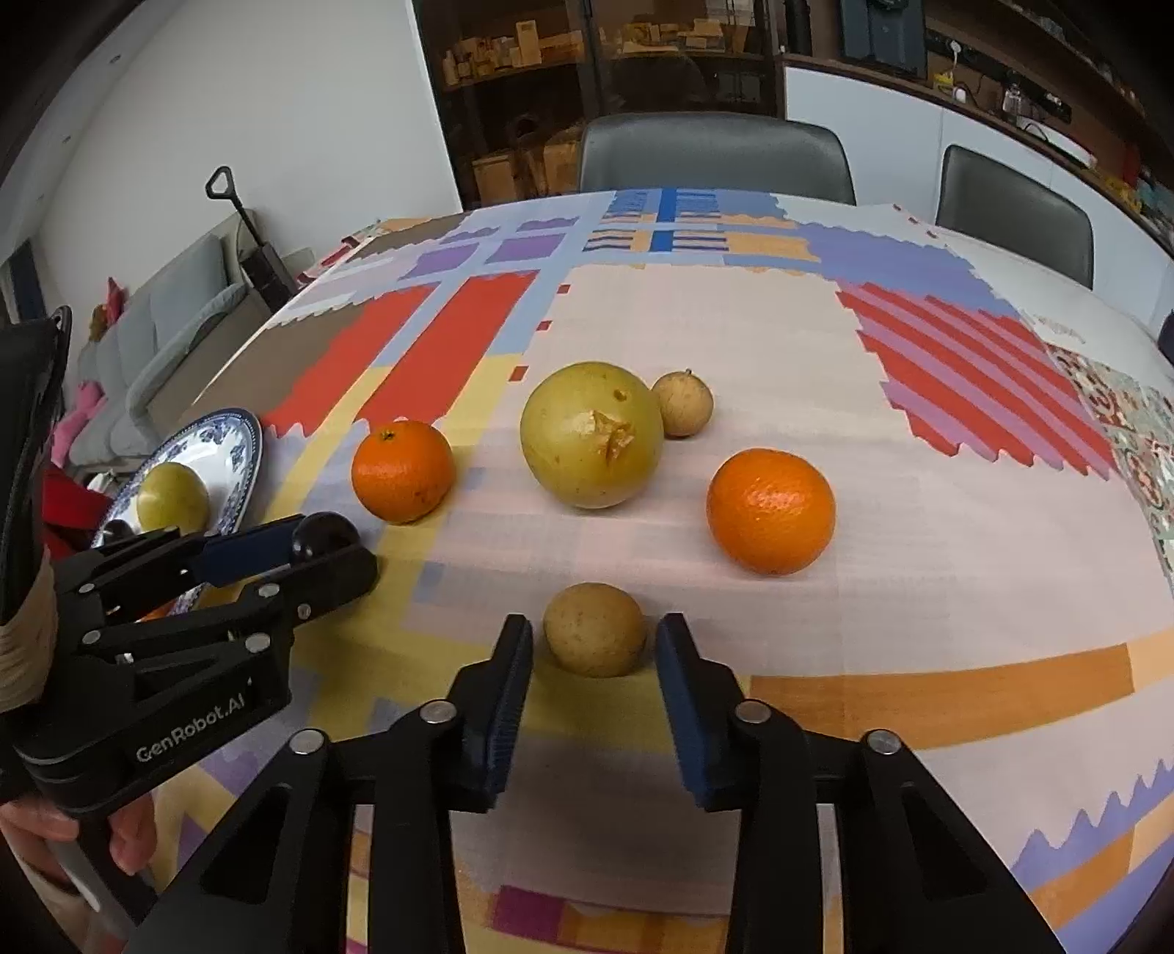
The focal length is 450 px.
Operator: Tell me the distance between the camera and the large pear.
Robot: roughly 13.0 centimeters
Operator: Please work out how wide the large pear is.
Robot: roughly 4.6 centimeters
